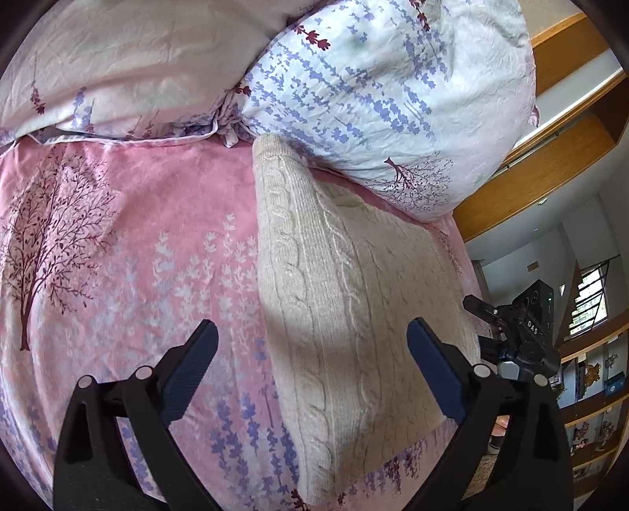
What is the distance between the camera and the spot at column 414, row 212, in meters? About 0.330 m from the camera.
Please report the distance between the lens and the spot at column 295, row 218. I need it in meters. 0.139 m or so.
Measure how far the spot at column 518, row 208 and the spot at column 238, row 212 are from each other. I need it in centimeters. My estimate is 173.7 cm.
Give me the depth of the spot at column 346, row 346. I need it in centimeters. Close to 11.5 cm.
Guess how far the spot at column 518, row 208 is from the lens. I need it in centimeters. Looks like 114.2 cm.
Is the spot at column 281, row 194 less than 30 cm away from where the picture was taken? Yes.
